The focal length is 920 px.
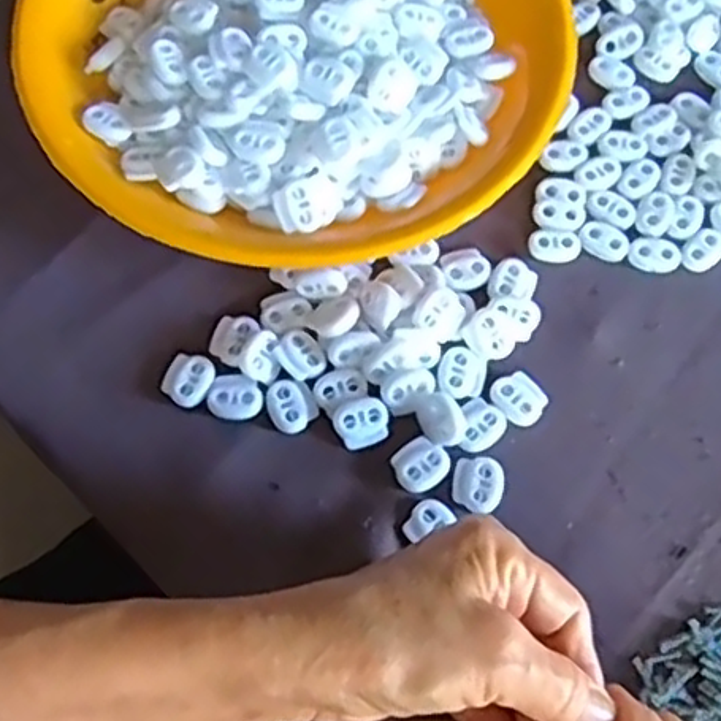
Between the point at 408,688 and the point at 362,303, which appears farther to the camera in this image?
the point at 362,303

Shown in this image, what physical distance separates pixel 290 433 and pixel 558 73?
19.6 centimetres

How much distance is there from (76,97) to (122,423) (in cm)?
15.0

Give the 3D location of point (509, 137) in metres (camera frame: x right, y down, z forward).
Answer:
(0.065, -0.098, 0.403)

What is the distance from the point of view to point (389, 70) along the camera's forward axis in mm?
394

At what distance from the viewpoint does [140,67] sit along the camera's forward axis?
0.407 m

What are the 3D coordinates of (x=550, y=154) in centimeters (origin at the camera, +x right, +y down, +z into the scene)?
(8.7, -9.5, 42.3)

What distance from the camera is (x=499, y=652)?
10.76 inches

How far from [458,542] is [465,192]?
0.155 m

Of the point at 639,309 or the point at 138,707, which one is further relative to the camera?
the point at 639,309

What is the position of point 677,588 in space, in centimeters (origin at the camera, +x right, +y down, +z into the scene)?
(12.1, 8.7, 35.8)

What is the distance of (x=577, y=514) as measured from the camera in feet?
1.203

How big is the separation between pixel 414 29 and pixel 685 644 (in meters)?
0.282

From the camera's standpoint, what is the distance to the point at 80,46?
41.9 cm

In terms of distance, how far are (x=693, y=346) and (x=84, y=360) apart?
258 millimetres

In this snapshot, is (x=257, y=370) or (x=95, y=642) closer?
(x=95, y=642)

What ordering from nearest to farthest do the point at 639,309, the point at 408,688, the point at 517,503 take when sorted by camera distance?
the point at 408,688 → the point at 517,503 → the point at 639,309

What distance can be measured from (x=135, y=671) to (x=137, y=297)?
17.0cm

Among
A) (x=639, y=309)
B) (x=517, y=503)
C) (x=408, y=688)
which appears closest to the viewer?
(x=408, y=688)

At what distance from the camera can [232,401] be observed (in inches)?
14.67

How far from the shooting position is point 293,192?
0.372 meters

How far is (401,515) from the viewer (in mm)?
359

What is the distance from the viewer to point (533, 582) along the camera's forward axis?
1.000ft
